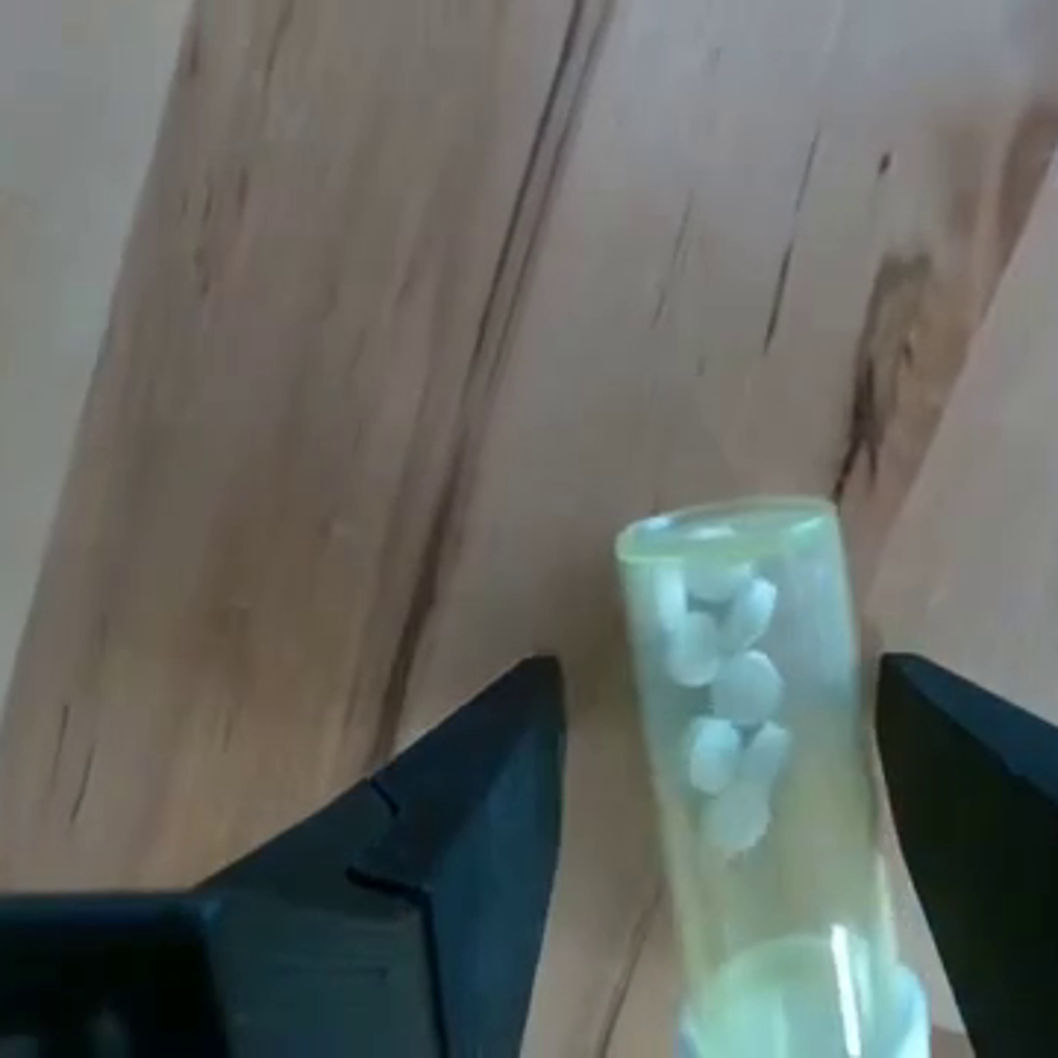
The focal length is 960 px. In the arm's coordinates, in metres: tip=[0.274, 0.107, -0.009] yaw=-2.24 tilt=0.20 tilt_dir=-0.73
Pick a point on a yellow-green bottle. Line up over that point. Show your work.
Yellow-green bottle: at (750, 771)
Spot straight below the gripper: (737, 689)
Gap right in the picture ≈ 0.001 m
Gap up in the picture ≈ -0.007 m
Picture right, in the arm's axes = (cos(yaw), sin(yaw)) = (cos(-2.24), sin(-2.24)) = (-0.620, -0.784)
Picture up, in the arm's axes = (-sin(yaw), cos(yaw)) = (0.784, -0.620)
Move = gap right · picture right + gap up · picture up = 0.001 · (-0.620, -0.784) + (-0.007) · (0.784, -0.620) = (-0.006, 0.004) m
New position = tip + move = (0.274, 0.107) + (-0.006, 0.004) = (0.268, 0.111) m
Distance to move = √((-0.006)² + 0.004²) = 0.007 m
Lined up already (within 0.02 m)? 0.007 < 0.02, so yes
